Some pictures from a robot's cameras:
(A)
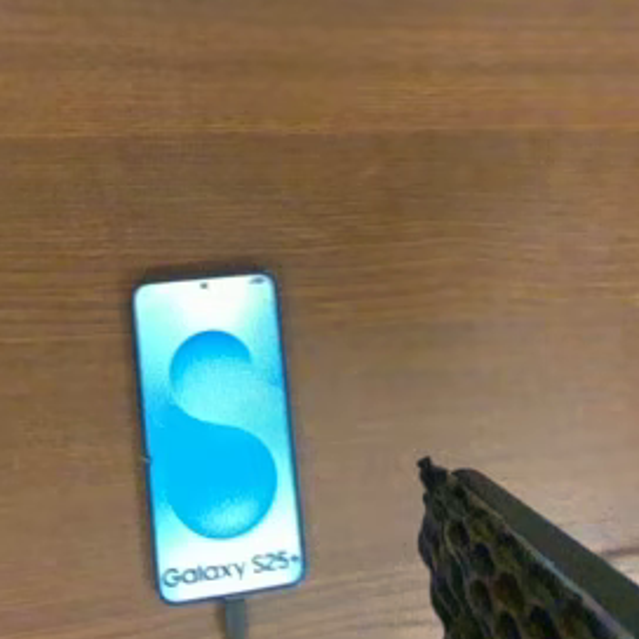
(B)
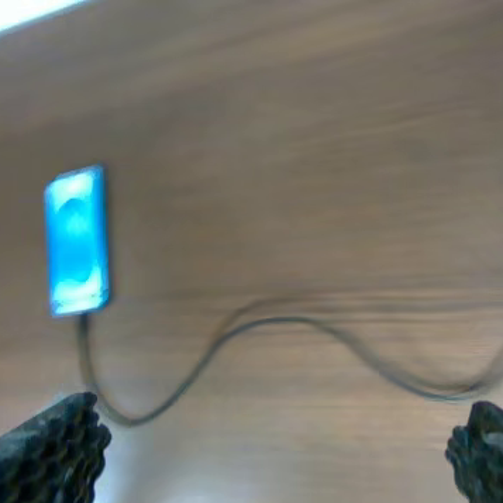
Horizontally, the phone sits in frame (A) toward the left.
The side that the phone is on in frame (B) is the left.
